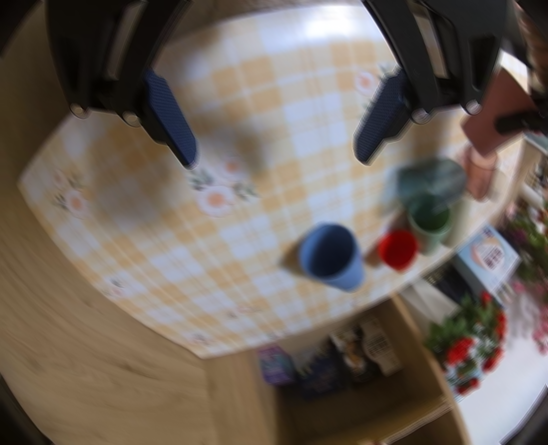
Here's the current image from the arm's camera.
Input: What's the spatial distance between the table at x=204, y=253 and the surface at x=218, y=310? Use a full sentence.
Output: The direct distance between the table at x=204, y=253 and the surface at x=218, y=310 works out to 0.147 m.
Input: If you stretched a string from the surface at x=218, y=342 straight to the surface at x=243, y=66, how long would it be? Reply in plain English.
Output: Straight-line distance, the surface at x=218, y=342 to the surface at x=243, y=66: 0.516 m.
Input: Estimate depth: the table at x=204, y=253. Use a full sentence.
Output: The table at x=204, y=253 appears at a camera distance of 0.252 m.
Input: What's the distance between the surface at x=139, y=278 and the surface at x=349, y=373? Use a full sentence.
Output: A straight line from the surface at x=139, y=278 to the surface at x=349, y=373 would be 0.651 m long.
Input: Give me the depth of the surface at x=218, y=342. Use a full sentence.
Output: The range from the camera to the surface at x=218, y=342 is 0.435 m.
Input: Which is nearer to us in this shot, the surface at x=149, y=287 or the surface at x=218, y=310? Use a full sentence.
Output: Of the surface at x=218, y=310 and the surface at x=149, y=287, the one nearer the lens is the surface at x=149, y=287.
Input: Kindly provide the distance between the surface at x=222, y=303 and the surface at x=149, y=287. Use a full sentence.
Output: The distance of the surface at x=222, y=303 from the surface at x=149, y=287 is about 0.121 m.
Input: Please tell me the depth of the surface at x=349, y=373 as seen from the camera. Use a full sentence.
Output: The camera sees the surface at x=349, y=373 at a depth of 0.529 m.
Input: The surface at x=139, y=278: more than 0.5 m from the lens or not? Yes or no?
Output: No
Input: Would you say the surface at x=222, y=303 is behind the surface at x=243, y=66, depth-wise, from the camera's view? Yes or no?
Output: Yes
